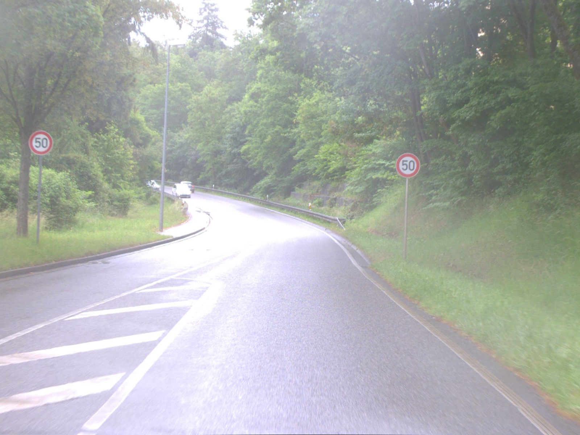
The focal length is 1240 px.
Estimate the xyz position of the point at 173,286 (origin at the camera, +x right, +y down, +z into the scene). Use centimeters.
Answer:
(-206, 121, 2204)

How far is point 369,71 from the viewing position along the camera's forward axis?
174 ft

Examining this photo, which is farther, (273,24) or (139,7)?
(273,24)

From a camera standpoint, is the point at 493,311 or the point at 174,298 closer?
the point at 493,311

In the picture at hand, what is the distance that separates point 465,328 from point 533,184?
27.8 meters

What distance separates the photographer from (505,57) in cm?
5093

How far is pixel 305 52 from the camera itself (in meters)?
56.3

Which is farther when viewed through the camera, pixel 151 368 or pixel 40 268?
pixel 40 268

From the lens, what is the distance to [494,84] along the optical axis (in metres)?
42.8

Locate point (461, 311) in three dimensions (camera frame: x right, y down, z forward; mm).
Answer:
(2285, 1239, 16528)

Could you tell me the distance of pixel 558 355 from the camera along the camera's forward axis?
10852mm

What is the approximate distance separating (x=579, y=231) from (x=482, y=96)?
15.9 meters

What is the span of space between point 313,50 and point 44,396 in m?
47.5

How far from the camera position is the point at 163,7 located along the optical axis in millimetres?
36795

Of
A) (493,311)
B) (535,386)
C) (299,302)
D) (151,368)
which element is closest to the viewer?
(535,386)

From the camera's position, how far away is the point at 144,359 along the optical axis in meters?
11.7

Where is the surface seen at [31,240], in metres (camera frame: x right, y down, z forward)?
(-6.66, 0.58, 32.12)

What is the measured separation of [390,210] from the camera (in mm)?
67205

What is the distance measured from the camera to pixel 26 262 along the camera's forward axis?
84.8ft

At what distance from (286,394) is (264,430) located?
1.56 meters

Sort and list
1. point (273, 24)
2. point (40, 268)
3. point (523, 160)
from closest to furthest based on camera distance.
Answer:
1. point (40, 268)
2. point (523, 160)
3. point (273, 24)

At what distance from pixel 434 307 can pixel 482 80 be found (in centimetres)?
2703

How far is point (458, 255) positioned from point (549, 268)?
924cm
